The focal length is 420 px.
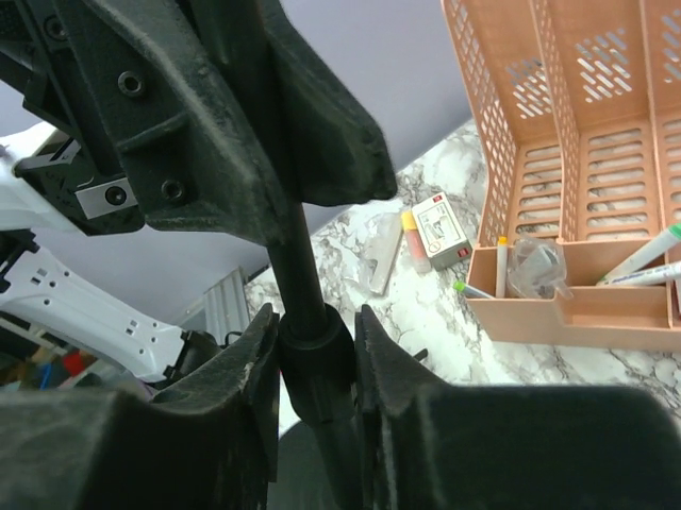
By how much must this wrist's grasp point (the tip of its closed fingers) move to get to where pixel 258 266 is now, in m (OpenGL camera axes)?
(-0.167, 0.003, -0.695)

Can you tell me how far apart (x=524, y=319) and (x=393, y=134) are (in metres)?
0.470

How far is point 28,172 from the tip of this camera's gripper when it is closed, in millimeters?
202

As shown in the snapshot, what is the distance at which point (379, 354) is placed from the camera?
0.094 metres

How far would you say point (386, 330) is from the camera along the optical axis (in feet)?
0.366

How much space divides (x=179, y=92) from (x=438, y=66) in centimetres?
74.0

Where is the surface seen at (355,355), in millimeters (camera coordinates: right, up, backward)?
(4, -28, -122)

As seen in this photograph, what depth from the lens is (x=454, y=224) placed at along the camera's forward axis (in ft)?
1.816

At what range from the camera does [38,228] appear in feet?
2.202

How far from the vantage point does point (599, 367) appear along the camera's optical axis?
1.283 feet

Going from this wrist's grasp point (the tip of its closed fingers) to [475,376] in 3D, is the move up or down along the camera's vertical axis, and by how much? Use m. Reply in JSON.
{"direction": "down", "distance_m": 0.109}

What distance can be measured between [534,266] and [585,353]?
122mm

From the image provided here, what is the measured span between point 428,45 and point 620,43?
1.011 ft

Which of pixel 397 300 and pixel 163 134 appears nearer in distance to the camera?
pixel 163 134

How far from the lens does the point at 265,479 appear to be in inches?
4.38

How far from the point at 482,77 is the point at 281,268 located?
0.495m

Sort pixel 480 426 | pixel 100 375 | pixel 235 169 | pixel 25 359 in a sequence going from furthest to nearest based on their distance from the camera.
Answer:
pixel 25 359, pixel 100 375, pixel 235 169, pixel 480 426

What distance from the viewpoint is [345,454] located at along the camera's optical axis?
141 millimetres

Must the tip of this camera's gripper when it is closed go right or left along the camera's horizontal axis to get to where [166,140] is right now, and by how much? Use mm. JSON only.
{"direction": "left", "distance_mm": 41}

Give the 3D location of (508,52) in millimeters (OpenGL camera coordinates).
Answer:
(203, 255, -511)

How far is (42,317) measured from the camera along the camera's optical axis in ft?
1.366

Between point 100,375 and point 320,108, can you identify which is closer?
point 320,108

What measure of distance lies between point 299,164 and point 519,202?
1.763 feet

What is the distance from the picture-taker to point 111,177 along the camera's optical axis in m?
0.133

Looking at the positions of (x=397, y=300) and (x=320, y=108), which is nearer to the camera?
(x=320, y=108)

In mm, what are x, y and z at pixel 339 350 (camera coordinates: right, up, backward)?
(-1, -27, -121)

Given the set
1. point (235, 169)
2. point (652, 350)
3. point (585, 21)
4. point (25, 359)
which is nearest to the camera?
point (235, 169)
